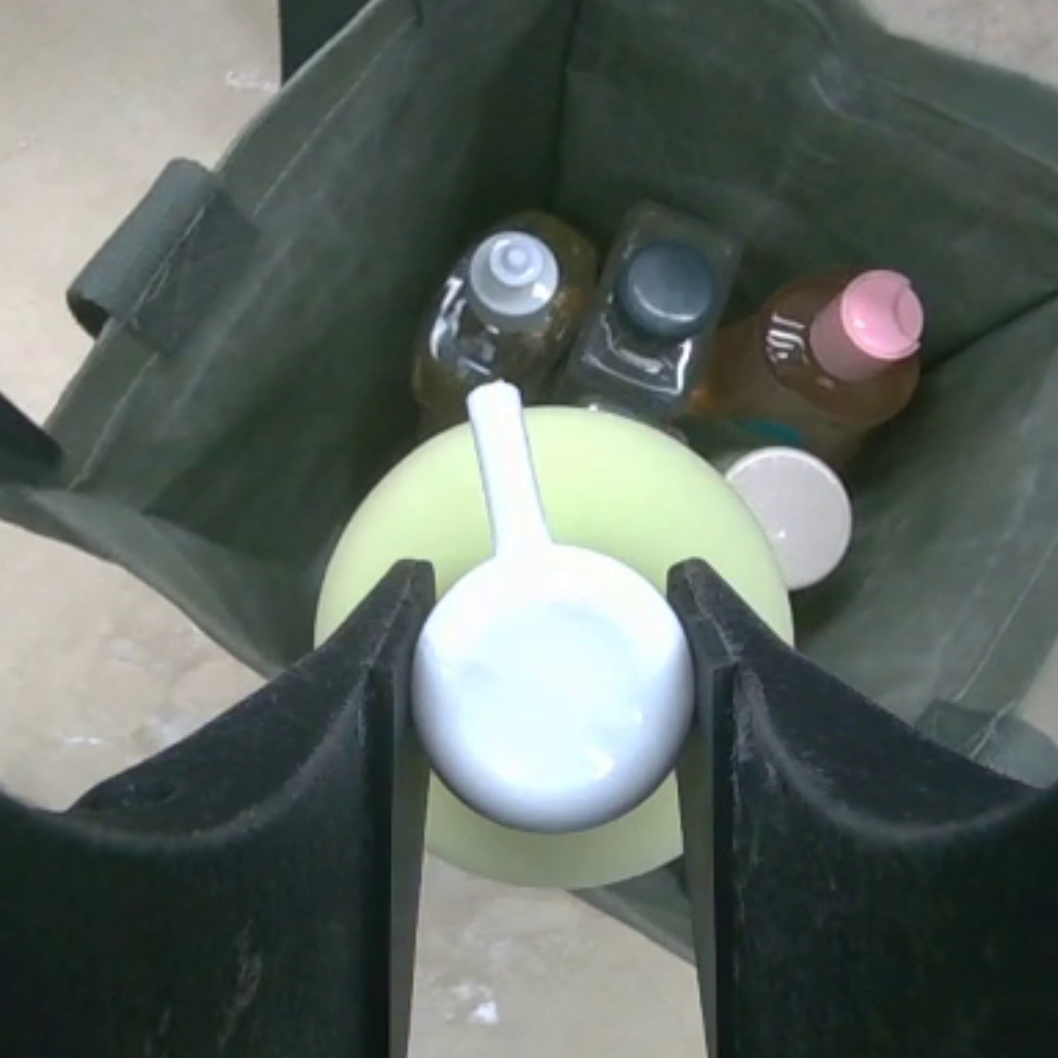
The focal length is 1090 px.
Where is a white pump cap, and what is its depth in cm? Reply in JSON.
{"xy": [555, 665], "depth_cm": 11.3}
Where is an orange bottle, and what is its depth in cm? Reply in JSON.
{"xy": [816, 370], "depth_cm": 38.7}
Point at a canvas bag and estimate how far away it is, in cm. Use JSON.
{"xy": [579, 26], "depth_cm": 38.3}
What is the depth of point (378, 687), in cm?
10.0
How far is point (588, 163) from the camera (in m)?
0.461
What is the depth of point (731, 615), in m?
0.119
